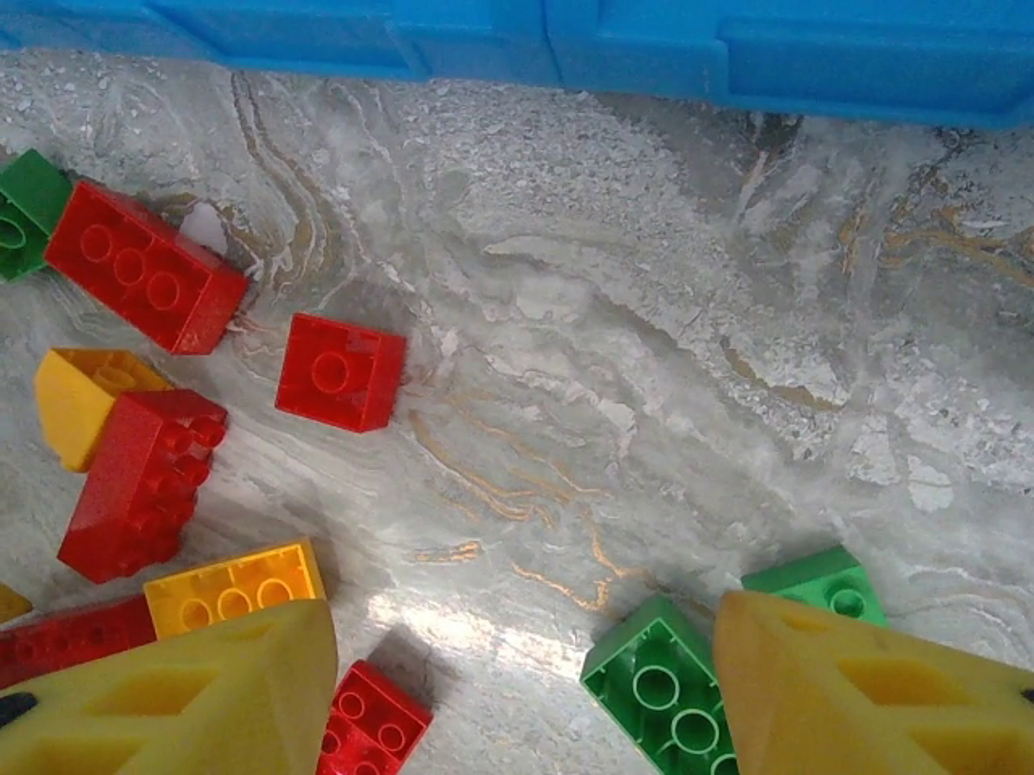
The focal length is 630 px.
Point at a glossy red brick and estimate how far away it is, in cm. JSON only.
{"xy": [170, 289], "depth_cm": 21.2}
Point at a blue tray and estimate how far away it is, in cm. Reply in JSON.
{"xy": [902, 60], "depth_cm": 13.7}
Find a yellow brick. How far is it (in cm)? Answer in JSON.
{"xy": [223, 590], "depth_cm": 21.1}
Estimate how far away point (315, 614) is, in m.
0.087
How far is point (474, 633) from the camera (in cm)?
21.4
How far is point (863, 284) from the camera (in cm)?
18.4
